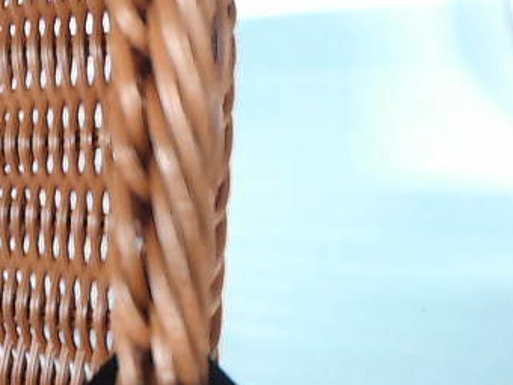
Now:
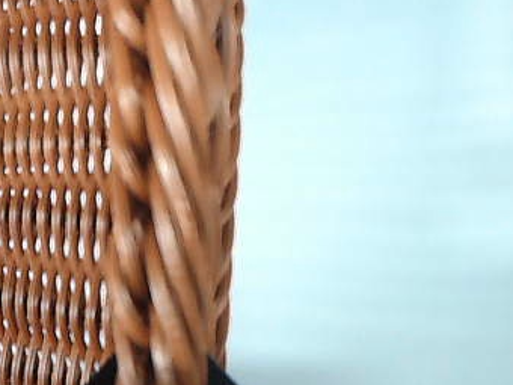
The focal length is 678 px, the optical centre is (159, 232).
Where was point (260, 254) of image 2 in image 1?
hidden
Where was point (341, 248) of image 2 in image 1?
[282, 138]
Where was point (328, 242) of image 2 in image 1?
[271, 132]
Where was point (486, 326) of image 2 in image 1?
[389, 203]
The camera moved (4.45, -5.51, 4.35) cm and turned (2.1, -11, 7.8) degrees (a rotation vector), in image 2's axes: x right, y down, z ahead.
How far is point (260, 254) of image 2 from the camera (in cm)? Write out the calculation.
Match in image 1: hidden, so can't triangulate
Depth ≈ 31.1 cm
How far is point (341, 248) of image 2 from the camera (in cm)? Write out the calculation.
Match in image 1: (282, 138)
Lens distortion: small
Without the rotation = (282, 138) rotated by (-2.1, 11, -7.8) degrees = (408, 133)
Parallax in y = 133 − 248 = -115 px
Pixels from centre = 133 − 232 = -99 px
Depth = (focal length × move down − pixels from centre × move ahead) / parallax = (678 × (-5.51) − (-99) × 4.35) / (-115) = (-3735.78 − (-430.65)) / (-115) = -3305.13 / (-115) = 28.7 cm
